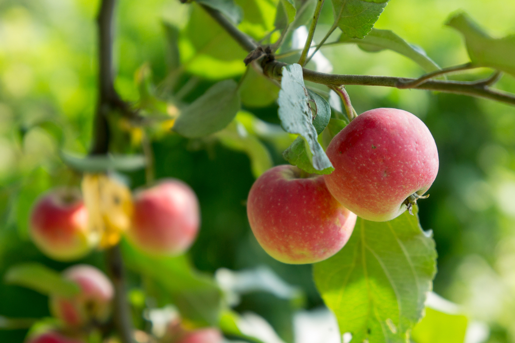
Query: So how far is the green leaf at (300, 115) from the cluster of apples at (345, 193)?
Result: Roughly 63 millimeters.
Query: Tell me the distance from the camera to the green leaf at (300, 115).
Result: Roughly 318 millimeters.
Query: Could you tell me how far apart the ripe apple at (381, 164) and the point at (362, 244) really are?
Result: Roughly 104 millimeters.
